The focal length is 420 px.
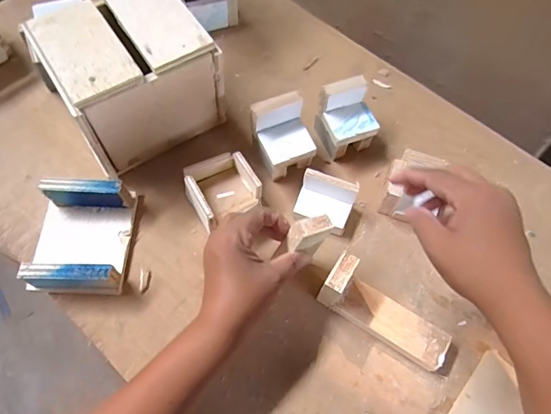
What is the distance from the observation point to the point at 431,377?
0.43 meters

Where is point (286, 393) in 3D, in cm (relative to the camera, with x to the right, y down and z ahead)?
(1.0, 18.5, 41.5)

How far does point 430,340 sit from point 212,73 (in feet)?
1.18

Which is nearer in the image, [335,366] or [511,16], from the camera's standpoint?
[335,366]

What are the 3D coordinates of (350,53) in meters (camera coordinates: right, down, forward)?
(0.109, -0.223, 0.609)

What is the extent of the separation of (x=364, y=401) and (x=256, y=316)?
14.9 centimetres

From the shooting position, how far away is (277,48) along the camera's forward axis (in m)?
0.61

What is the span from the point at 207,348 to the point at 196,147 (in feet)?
0.89

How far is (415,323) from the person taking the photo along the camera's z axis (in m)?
0.43

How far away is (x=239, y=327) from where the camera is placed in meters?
0.36

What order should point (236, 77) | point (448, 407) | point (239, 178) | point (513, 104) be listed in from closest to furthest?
point (448, 407) → point (239, 178) → point (236, 77) → point (513, 104)

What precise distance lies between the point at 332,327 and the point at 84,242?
0.29 m

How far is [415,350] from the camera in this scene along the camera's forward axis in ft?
1.37

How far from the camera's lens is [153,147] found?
0.51 m

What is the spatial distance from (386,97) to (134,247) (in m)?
0.39

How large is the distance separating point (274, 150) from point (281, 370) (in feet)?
0.78

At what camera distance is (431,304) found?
0.46 metres

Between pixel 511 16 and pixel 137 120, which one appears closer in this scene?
pixel 137 120

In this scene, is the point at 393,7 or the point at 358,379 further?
the point at 393,7

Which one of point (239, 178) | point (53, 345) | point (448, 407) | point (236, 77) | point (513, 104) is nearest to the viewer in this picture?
point (448, 407)

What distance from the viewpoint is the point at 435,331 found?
0.43 meters

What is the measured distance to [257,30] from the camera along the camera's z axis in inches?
24.46

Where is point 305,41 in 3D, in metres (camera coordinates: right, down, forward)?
(0.043, -0.243, 0.614)
